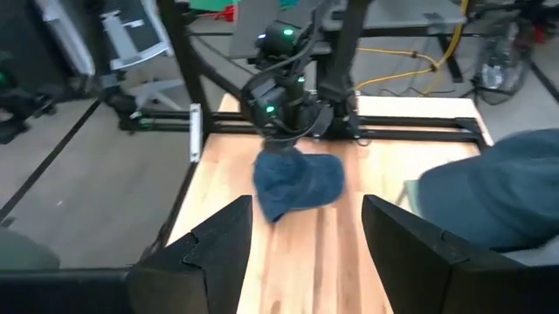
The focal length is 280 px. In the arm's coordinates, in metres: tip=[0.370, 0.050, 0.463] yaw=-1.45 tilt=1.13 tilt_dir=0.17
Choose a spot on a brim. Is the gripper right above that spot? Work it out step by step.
Brim: at (452, 208)
Going straight down, the gripper lands: below the picture
Error right in the picture: about 0.211 m
Error up in the picture: about 0.174 m
Picture right, in the arm's axes = (cos(yaw), sin(yaw)) = (cos(-1.45), sin(-1.45)) = (0.121, -0.993)
Picture up, in the arm's axes = (-sin(yaw), cos(yaw)) = (0.993, 0.121)
Move = error right * picture right + error up * picture up = 0.211 * (0.121, -0.993) + 0.174 * (0.993, 0.121) = (0.198, -0.188) m
New position = tip + move = (0.370, 0.050) + (0.198, -0.188) = (0.568, -0.138) m
Distance to move = sqrt(0.198^2 + (-0.188)^2) = 0.273 m
Lined up (within 0.02 m)? 0.273 >= 0.02, so no
